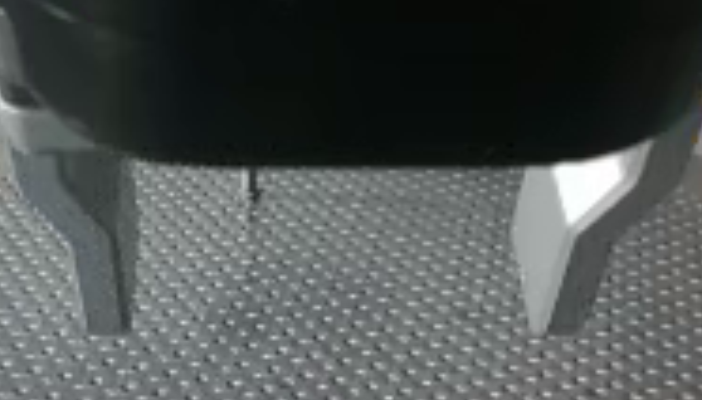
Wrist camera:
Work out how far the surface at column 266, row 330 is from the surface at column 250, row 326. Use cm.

1.0 centimeters.

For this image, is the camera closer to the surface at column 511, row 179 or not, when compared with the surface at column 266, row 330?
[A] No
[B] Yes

A

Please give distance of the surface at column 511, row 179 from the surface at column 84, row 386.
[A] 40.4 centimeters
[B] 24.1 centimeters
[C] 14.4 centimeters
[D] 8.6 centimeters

A

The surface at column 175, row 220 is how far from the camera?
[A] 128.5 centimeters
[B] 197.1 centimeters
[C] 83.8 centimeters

C

